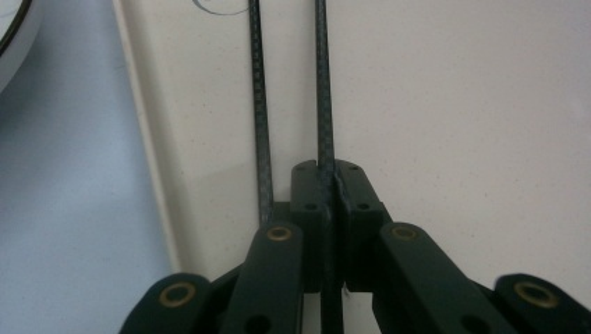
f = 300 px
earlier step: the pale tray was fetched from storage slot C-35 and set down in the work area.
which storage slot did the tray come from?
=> it came from slot C-35.
What's the camera depth reading for the tray at (453, 105)?
=> It's about 14.8 centimeters away.
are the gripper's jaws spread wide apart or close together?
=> the jaws are close together.
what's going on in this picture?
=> a black robot gripper is over a pale, tray-like surface with long thin dark sticks, and part of a round white item with a dark rim shows in the corner.
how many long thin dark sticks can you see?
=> two of them
